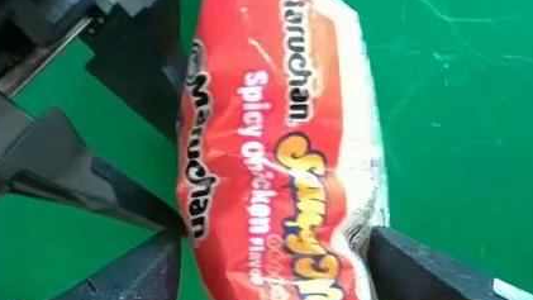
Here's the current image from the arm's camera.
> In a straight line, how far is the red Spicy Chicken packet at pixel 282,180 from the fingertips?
25 mm
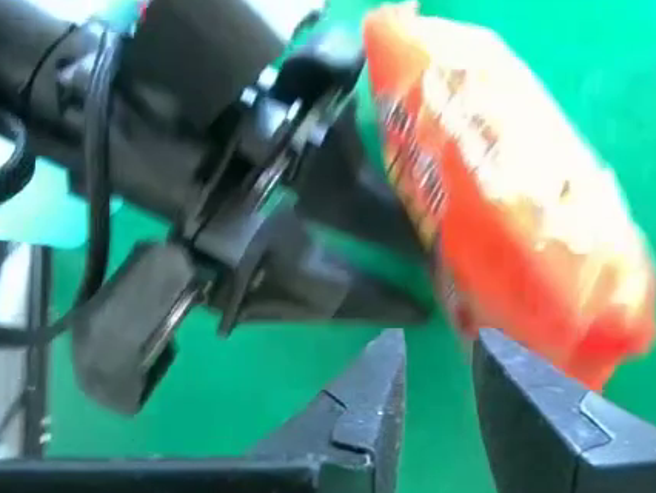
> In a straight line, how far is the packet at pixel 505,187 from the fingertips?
47 mm
